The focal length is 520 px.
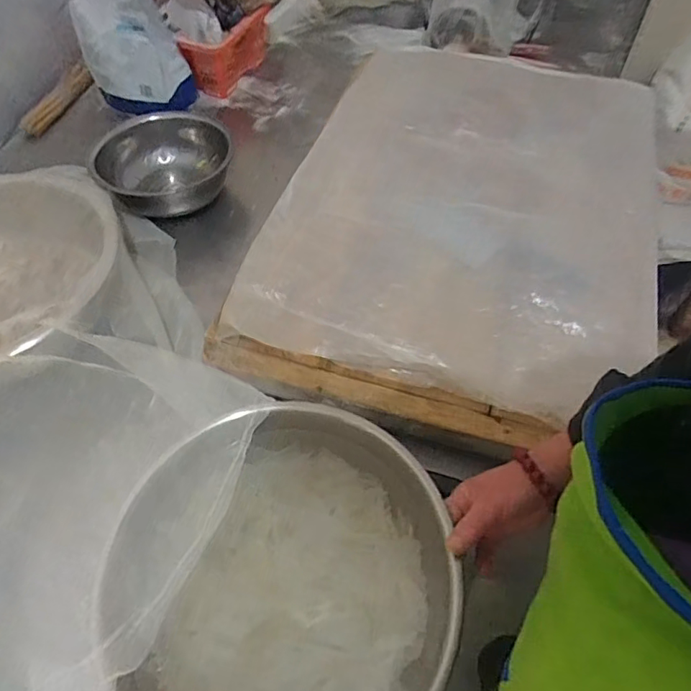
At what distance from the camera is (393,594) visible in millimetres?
534

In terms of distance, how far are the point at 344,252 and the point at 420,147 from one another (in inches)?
12.40

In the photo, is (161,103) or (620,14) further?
(620,14)

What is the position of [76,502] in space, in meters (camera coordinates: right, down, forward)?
(-0.273, 0.158, 0.527)

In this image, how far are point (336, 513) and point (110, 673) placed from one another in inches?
9.76

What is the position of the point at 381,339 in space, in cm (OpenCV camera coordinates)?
(4.6, -0.8, 67.2)

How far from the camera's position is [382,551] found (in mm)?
554

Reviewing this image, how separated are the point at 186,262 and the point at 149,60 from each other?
1.718 feet

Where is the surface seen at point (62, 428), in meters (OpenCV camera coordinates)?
(-0.320, 0.094, 0.583)

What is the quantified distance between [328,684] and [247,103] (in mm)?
1116

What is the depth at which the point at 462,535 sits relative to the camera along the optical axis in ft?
1.573

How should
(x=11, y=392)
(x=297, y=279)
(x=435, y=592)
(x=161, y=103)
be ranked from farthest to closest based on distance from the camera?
(x=161, y=103) → (x=297, y=279) → (x=11, y=392) → (x=435, y=592)

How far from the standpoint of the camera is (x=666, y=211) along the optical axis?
1417 millimetres

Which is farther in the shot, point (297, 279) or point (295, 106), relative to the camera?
point (295, 106)

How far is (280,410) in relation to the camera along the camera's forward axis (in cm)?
58.1

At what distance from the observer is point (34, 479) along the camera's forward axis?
0.540 metres

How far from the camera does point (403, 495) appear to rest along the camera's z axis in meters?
0.576

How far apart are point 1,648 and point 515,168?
948mm

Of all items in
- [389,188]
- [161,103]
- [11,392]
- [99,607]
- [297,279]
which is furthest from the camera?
[161,103]

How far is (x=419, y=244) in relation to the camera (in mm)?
784

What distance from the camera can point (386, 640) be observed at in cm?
51.0

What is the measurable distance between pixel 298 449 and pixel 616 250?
550 millimetres

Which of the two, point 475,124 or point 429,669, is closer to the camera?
point 429,669
